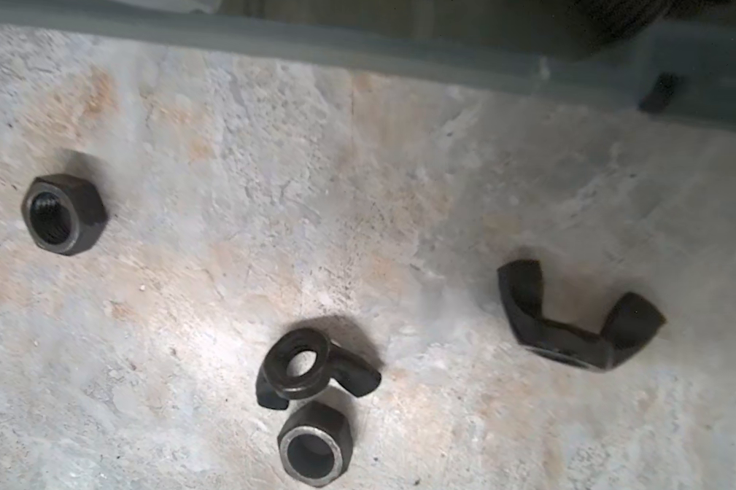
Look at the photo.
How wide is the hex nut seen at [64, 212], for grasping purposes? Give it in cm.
2.3
